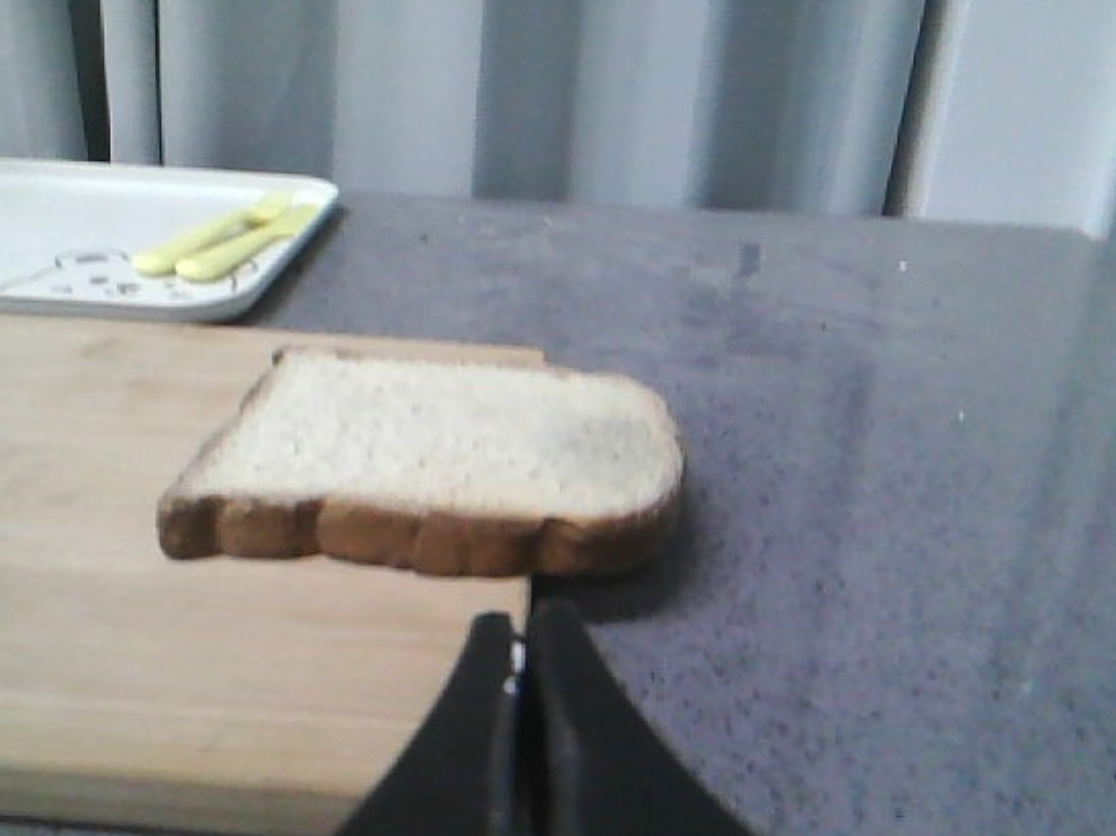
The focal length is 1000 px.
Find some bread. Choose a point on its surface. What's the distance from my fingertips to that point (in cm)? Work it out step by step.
Where the fingertips would meet: pixel (540, 684), depth ≈ 11.7 cm
Bread: pixel (491, 471), depth ≈ 28.2 cm
Ahead = object depth − fingertip depth = 28.2 − 11.7 = 16.5 cm
Right of the fingertips ≈ -1.0 cm
Down from the fingertips ≈ -1.4 cm
Total distance = √(ahead² + right² + down²) = √(16.5² + (-1.0)² + (-1.4)²) = 16.6 cm
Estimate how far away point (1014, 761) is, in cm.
23.5
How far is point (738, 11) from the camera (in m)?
0.687
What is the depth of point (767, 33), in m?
0.707
